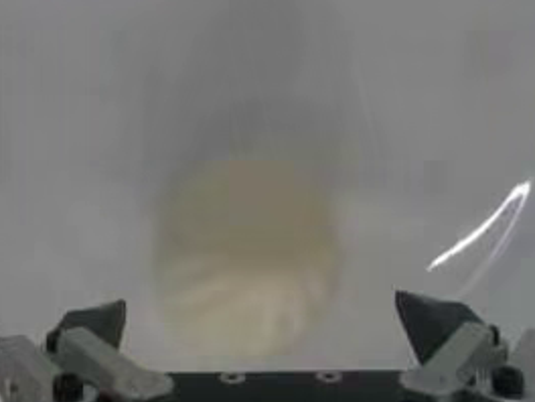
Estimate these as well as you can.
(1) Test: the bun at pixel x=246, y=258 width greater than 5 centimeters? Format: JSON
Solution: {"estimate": true}
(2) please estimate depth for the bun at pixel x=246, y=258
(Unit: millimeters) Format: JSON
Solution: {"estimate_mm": 288}
